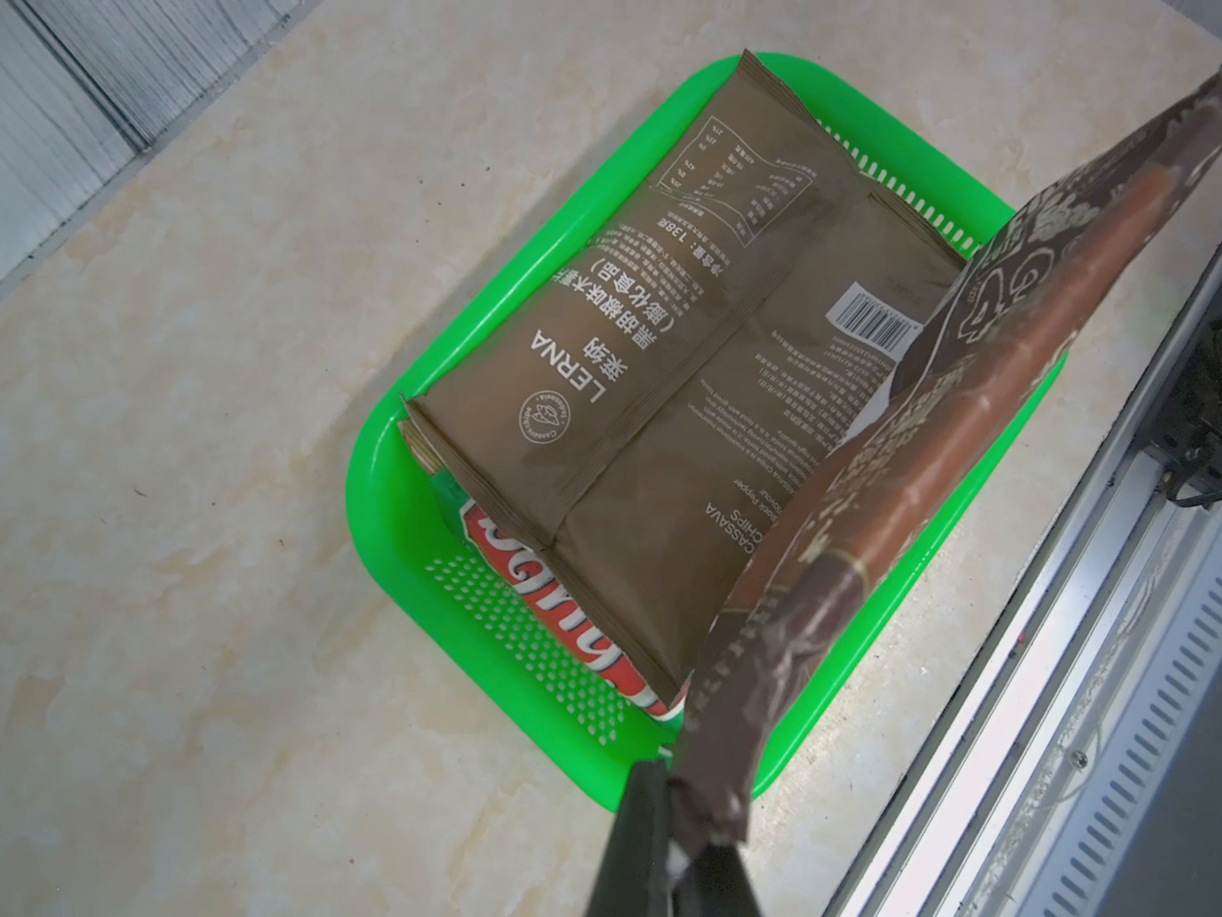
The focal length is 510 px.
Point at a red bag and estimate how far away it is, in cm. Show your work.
Pixel: (538, 588)
Endpoints: (459, 509), (666, 720)
Size in pixels = √((666 - 459)² + (720 - 509)²) = 296 px
Actual size ≈ 14.0 cm
Depth = focal length · actual size / size in pixels = 510 · 14.0 / 296 = 24.1 cm
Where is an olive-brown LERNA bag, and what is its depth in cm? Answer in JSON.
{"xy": [696, 357], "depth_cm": 25.7}
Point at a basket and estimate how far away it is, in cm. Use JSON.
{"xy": [394, 508], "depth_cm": 26.8}
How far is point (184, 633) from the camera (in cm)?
33.2
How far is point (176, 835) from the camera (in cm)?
31.2
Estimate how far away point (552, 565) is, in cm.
23.2
